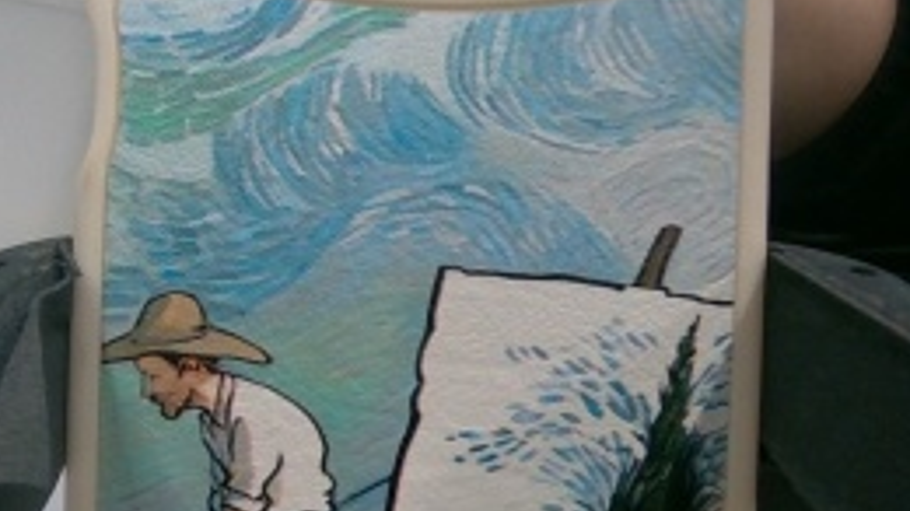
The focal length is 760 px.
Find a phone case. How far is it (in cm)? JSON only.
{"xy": [421, 232], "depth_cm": 8.3}
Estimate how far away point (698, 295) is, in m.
0.082
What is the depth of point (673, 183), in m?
0.083
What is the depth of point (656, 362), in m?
0.082
